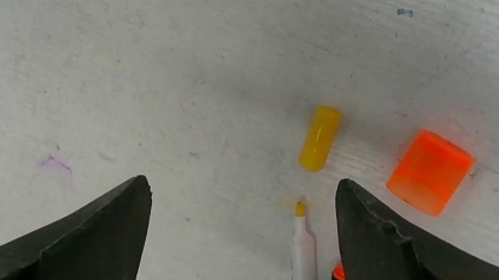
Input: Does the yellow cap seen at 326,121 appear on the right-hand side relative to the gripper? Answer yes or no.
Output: Yes.
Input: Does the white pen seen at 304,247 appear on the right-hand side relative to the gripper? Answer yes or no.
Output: Yes.
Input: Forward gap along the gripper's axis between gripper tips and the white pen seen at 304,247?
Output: 0.027 m.
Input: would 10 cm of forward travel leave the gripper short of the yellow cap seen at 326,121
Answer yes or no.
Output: No.
